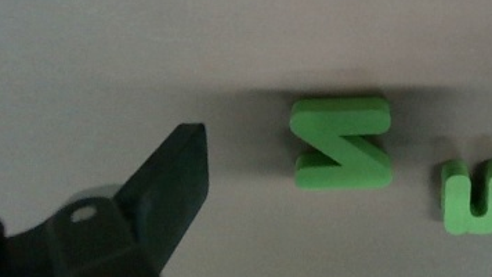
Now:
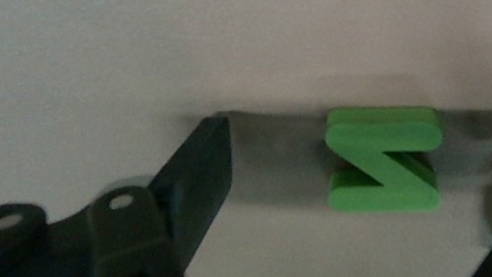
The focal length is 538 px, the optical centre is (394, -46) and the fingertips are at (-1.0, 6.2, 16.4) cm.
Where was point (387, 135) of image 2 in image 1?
[344, 121]
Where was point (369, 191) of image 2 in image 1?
[329, 171]
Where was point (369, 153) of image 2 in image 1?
[328, 137]
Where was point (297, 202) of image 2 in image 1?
[267, 182]
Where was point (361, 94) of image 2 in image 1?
[320, 84]
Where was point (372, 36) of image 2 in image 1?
[329, 35]
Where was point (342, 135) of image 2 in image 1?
[304, 122]
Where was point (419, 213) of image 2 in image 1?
[373, 190]
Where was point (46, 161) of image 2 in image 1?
[44, 152]
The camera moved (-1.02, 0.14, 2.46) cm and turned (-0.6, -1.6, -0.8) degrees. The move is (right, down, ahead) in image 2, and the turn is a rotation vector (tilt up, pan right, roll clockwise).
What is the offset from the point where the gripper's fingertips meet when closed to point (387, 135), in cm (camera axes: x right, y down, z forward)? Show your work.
Match in image 1: (344, 121)
Lens distortion: small
With the camera's turn undone = (344, 121) rotated by (0.6, 1.6, 0.8) degrees = (357, 114)
Disparity in x = 357 - 387 = -30 px
Pixels from centre = 357 - 394 = -37 px
Depth = (focal length * move right - pixels from centre * move ahead) / disparity = (538 * (-1.02) - (-37) * 2.46) / (-30) = (-548.76 - (-91.02)) / (-30) = -457.74 / (-30) = 15.3 cm
Right of the camera = (x - centre x) * depth / focal length = (387 - 394) * 15.3 / 538 = -0.2 cm
Down from the camera = (y - centre y) * depth / focal length = (135 - (-46)) * 15.3 / 538 = 5.1 cm
Offset = (right, down, depth) - fingertips = (-0.2, 5.1, 15.3) - (-1.0, 6.2, 16.4) = (0.8, -1.1, -1.1) cm
Would the fingertips close on that exact spot? maybe
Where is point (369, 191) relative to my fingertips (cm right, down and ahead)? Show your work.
Match in image 1: (329, 171)
Lens distortion: small
With the camera's turn undone = (329, 171) rotated by (0.6, 1.6, 0.8) degrees = (341, 163)
Disparity in x = 341 - 369 = -28 px
Pixels from centre = 341 - 394 = -53 px
Depth = (focal length * move right - pixels from centre * move ahead) / disparity = (538 * (-1.02) - (-53) * 2.46) / (-28) = (-548.76 - (-130.38)) / (-28) = -418.38 / (-28) = 14.9 cm
Right of the camera = (x - centre x) * depth / focal length = (369 - 394) * 14.9 / 538 = -0.7 cm
Down from the camera = (y - centre y) * depth / focal length = (191 - (-46)) * 14.9 / 538 = 6.6 cm
Offset = (right, down, depth) - fingertips = (-0.7, 6.6, 14.9) - (-1.0, 6.2, 16.4) = (0.3, 0.4, -1.5) cm
Would the fingertips close on that exact spot? yes
